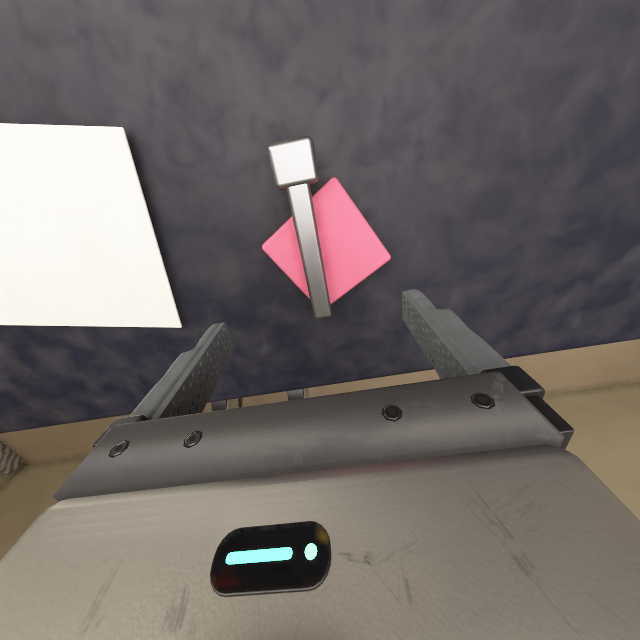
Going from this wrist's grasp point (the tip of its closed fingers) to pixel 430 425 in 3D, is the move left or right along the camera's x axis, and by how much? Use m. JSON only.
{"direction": "right", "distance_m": 0.028}

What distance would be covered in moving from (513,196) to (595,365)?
1.726m

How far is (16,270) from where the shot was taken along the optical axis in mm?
263

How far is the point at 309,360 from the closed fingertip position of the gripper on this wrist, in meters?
0.194

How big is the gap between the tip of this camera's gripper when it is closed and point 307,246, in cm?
11.5

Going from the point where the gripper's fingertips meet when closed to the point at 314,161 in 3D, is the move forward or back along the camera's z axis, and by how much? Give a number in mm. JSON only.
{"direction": "forward", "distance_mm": 53}

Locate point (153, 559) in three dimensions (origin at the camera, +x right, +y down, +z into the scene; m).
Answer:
(-0.028, 0.040, 0.040)

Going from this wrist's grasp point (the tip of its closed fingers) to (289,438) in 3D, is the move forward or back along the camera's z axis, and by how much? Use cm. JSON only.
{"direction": "back", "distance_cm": 9.7}

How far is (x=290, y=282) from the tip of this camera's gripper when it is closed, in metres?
0.140

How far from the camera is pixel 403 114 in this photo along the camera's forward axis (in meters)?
0.209

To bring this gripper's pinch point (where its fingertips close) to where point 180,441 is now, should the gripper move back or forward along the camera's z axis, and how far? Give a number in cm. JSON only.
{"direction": "back", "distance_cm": 9.1}

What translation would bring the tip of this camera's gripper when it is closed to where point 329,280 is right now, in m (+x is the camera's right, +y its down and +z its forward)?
(0.014, -0.044, 0.113)

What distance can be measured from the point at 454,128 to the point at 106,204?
334 mm

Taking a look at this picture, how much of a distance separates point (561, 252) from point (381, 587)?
0.371 metres

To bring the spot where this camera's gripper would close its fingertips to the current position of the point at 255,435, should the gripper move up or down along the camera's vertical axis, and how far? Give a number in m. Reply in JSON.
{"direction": "down", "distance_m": 0.028}

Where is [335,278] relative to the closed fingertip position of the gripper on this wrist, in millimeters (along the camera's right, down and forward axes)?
(21, -46, 112)

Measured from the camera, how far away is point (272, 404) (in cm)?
6.6

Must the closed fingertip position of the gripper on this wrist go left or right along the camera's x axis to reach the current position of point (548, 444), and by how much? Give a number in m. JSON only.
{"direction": "right", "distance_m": 0.048}

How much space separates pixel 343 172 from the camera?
0.229 meters

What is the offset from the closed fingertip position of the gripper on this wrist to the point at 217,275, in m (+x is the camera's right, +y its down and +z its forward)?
(-0.115, -0.052, 0.124)
